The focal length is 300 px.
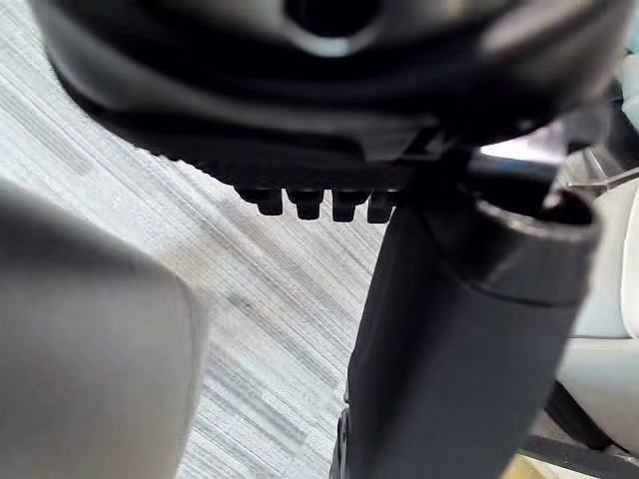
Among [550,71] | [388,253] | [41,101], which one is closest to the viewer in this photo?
[550,71]

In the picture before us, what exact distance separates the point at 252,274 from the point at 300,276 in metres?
0.105

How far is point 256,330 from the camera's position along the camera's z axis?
0.609 m

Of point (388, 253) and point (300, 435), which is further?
point (300, 435)

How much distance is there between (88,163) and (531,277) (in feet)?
2.275

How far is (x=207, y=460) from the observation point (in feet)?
1.785

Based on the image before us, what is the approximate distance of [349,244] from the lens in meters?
0.736

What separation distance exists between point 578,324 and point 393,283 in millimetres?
867

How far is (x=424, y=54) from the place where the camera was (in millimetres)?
36

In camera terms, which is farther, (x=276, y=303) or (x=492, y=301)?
(x=276, y=303)

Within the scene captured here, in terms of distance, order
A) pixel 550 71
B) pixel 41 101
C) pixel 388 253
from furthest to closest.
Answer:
pixel 41 101 → pixel 388 253 → pixel 550 71

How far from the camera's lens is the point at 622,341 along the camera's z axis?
0.613 meters

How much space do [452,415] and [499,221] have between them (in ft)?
0.121

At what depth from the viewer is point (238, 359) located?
0.588 meters

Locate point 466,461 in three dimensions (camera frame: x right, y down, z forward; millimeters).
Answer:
(27, 42, 61)

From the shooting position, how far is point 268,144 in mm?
46

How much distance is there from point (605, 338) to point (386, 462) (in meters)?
0.832

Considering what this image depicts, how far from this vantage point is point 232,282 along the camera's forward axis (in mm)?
601

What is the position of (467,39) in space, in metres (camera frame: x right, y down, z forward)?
(0.016, -0.026, 0.036)

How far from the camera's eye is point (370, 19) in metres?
0.033

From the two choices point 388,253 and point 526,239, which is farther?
point 388,253

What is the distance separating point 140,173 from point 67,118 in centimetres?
15.0

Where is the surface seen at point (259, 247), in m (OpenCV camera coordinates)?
(-0.158, -0.014, 0.635)
